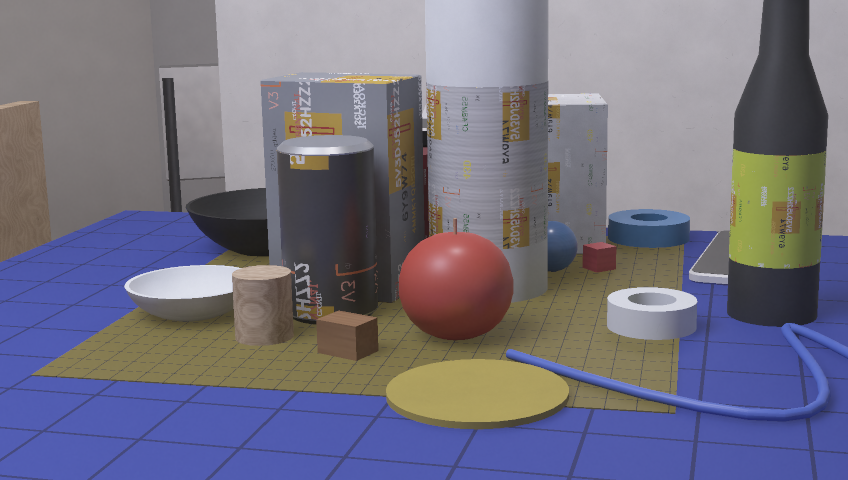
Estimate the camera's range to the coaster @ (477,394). 686mm
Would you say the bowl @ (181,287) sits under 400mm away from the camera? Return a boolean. false
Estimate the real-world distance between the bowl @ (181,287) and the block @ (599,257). 321mm
